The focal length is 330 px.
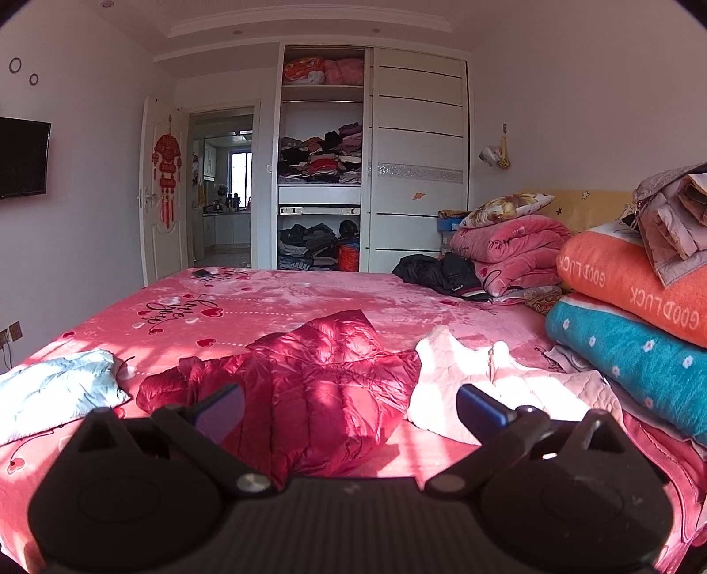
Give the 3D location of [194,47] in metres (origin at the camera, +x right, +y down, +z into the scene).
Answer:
(-1.490, -2.450, 2.065)

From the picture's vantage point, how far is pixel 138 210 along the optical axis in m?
2.358

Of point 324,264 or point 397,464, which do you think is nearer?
point 397,464

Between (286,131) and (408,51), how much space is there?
1387 mm

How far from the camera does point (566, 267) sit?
0.710 m

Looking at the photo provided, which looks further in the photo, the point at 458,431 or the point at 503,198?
the point at 503,198

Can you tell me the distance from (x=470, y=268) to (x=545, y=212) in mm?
580

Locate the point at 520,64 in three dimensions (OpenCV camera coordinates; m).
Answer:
(1.144, -1.702, 1.602)

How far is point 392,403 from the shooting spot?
1.576ft

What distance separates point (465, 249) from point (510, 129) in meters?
1.211

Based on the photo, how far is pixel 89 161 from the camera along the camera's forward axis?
1.613 m

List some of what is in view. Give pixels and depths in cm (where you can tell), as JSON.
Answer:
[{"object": "pink bed", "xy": [283, 300], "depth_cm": 116.6}, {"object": "crumpled dark red puffer jacket", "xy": [318, 379], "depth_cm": 48.8}, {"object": "light pink quilted garment", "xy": [507, 384], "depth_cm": 50.5}, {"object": "pale blue quilted jacket", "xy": [53, 389]}]

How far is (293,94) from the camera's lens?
2.531 meters

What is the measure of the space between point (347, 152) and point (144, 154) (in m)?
1.809

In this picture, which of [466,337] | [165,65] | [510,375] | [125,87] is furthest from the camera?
[165,65]

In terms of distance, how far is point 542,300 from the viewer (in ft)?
3.656

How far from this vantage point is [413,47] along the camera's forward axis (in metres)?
2.235

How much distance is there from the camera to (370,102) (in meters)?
2.408
